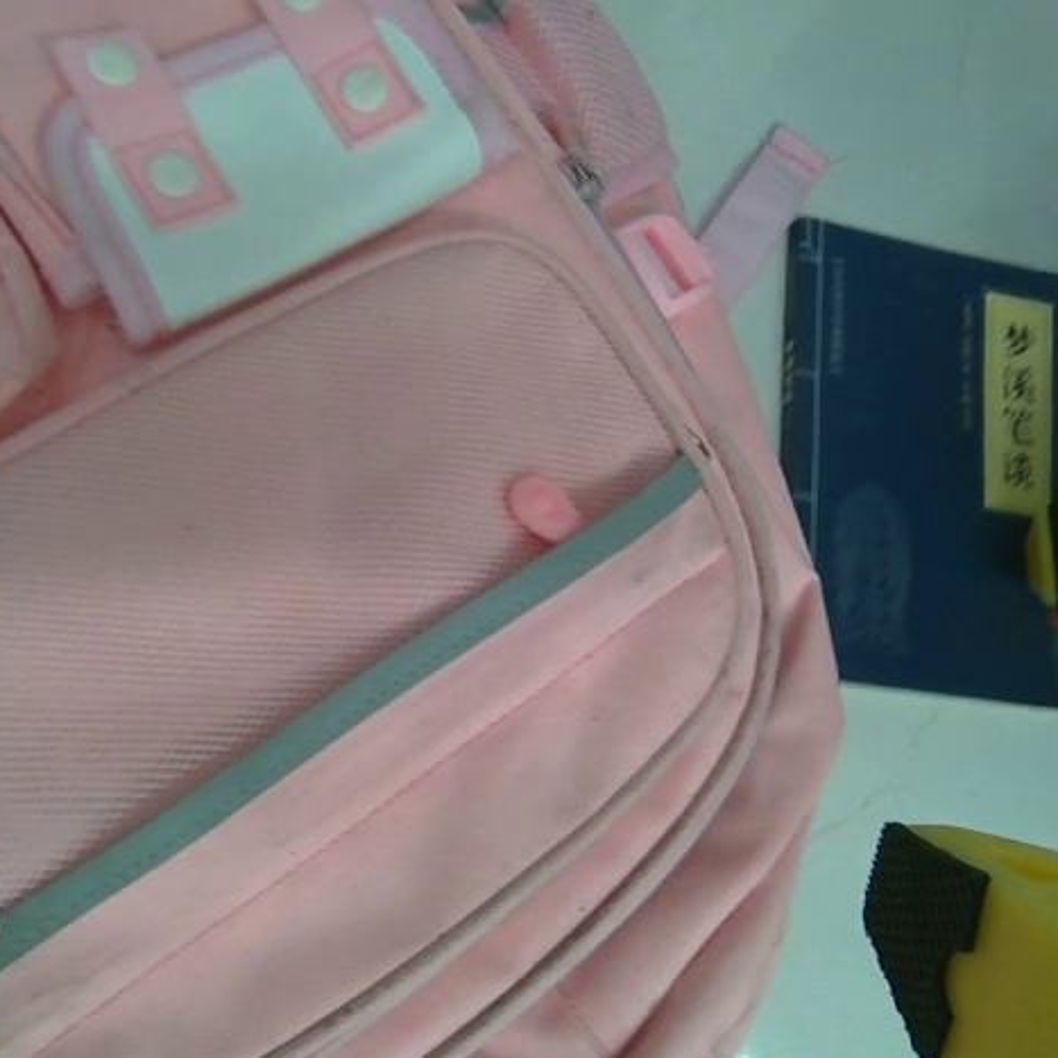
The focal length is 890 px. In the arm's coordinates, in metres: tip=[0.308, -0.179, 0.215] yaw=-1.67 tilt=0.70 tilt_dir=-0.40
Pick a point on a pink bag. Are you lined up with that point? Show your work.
Pink bag: at (318, 576)
Going straight down, the gripper lands at: (307, 801)
Error right in the picture ≈ 0.004 m
Error up in the picture ≈ 0.055 m
Picture right, in the arm's axes = (cos(yaw), sin(yaw)) = (cos(-1.67), sin(-1.67)) = (-0.099, -0.995)
Picture up, in the arm's axes = (-sin(yaw), cos(yaw)) = (0.995, -0.099)
Move = error right × picture right + error up × picture up = 0.004 × (-0.099, -0.995) + 0.055 × (0.995, -0.099) = (0.054, -0.009) m
Target = tip + move = (0.308, -0.179) + (0.054, -0.009) = (0.362, -0.188) m
Distance to move = √(0.054² + (-0.009)²) = 0.055 m
Lined up (within 0.02 m)? 0.055 ≥ 0.02, so no
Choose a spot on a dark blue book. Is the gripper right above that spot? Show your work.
Dark blue book: at (927, 440)
Going straight down, the gripper lands at: (307, 801)
Error right in the picture ≈ 0.257 m
Error up in the picture ≈ 0.129 m
Picture right, in the arm's axes = (cos(yaw), sin(yaw)) = (cos(-1.67), sin(-1.67)) = (-0.099, -0.995)
Picture up, in the arm's axes = (-sin(yaw), cos(yaw)) = (0.995, -0.099)
Move = error right × picture right + error up × picture up = 0.257 × (-0.099, -0.995) + 0.129 × (0.995, -0.099) = (0.103, -0.268) m
Target = tip + move = (0.308, -0.179) + (0.103, -0.268) = (0.411, -0.447) m
Distance to move = √(0.103² + (-0.268)²) = 0.287 m
Lined up (within 0.02 m)? 0.287 ≥ 0.02, so no
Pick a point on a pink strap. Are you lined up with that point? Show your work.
Pink strap: at (757, 214)
Going straight down, the gripper lands at: (307, 801)
Error right in the picture ≈ 0.188 m
Error up in the picture ≈ 0.221 m
Picture right, in the arm's axes = (cos(yaw), sin(yaw)) = (cos(-1.67), sin(-1.67)) = (-0.099, -0.995)
Picture up, in the arm's axes = (-sin(yaw), cos(yaw)) = (0.995, -0.099)
Move = error right × picture right + error up × picture up = 0.188 × (-0.099, -0.995) + 0.221 × (0.995, -0.099) = (0.201, -0.209) m
Target = tip + move = (0.308, -0.179) + (0.201, -0.209) = (0.509, -0.388) m
Distance to move = √(0.201² + (-0.209)²) = 0.290 m
Lined up (within 0.02 m)? 0.290 ≥ 0.02, so no
